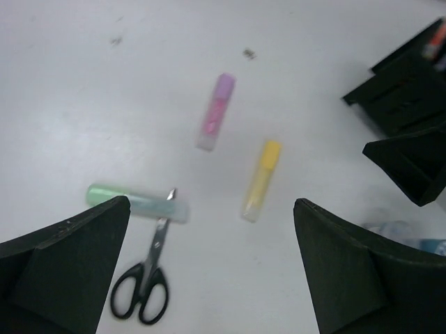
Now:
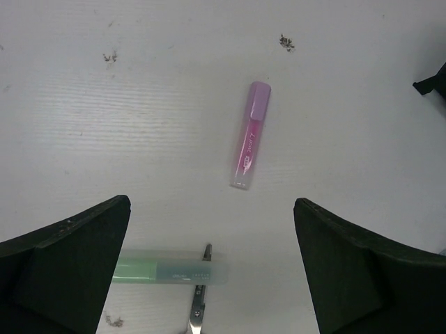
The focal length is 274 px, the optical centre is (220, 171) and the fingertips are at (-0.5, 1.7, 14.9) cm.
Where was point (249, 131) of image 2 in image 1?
[215, 106]
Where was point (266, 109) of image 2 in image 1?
[230, 93]
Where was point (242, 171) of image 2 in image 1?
[208, 133]
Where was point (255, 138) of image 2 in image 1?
[220, 111]
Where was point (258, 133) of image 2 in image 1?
[223, 108]
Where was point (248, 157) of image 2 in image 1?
[213, 123]
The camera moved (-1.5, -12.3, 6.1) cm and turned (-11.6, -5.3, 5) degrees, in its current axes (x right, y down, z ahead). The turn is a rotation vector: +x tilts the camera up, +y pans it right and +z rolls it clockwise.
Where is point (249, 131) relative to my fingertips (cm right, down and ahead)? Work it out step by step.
Same point in image 1: (215, 106)
Lens distortion: small
Corrected for the turn = (215, 106) rotated by (11.6, 5.3, -5) degrees = (232, 43)
Shift in y = 43 - 131 = -88 px
Pixels from centre = 43 - 171 = -128 px
Depth = (focal length * move down - pixels from centre * move ahead) / shift = (274 * (-12.3) - (-128) * 6.1) / (-88) = (-3370.2 - (-780.8)) / (-88) = -2589.4 / (-88) = 29.4 cm
Right of the camera = (x - centre x) * depth / focal length = (249 - 220) * 29.4 / 274 = 3.1 cm
Down from the camera = (y - centre y) * depth / focal length = (131 - 171) * 29.4 / 274 = -4.3 cm
Offset = (right, down, depth) - fingertips = (3.1, -4.3, 29.4) - (-0.5, 1.7, 14.9) = (3.6, -6.0, 14.5) cm
Would the fingertips close on that exact spot? no
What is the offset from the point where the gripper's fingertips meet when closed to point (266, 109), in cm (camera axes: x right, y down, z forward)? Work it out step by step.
Same point in image 1: (230, 93)
Lens distortion: small
Corrected for the turn = (230, 93) rotated by (11.6, 5.3, -5) degrees = (247, 26)
Shift in y = 26 - 109 = -83 px
Pixels from centre = 26 - 171 = -145 px
Depth = (focal length * move down - pixels from centre * move ahead) / shift = (274 * (-12.3) - (-145) * 6.1) / (-83) = (-3370.2 - (-884.5)) / (-83) = -2485.7 / (-83) = 29.9 cm
Right of the camera = (x - centre x) * depth / focal length = (266 - 220) * 29.9 / 274 = 5.0 cm
Down from the camera = (y - centre y) * depth / focal length = (109 - 171) * 29.9 / 274 = -6.8 cm
Offset = (right, down, depth) - fingertips = (5.0, -6.8, 29.9) - (-0.5, 1.7, 14.9) = (5.5, -8.5, 15.0) cm
Would the fingertips close on that exact spot? no
